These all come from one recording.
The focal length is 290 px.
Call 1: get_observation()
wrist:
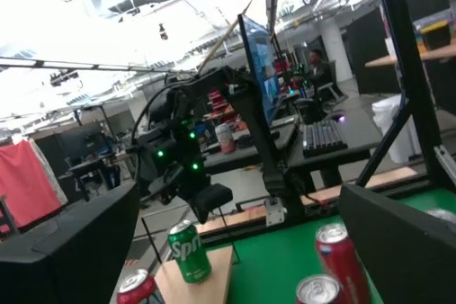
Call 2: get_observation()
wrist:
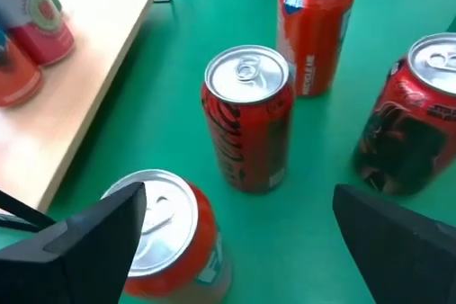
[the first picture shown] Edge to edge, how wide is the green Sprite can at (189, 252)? 63 mm
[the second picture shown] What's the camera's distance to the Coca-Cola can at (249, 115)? 179 mm
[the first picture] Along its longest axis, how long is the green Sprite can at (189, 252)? 130 mm
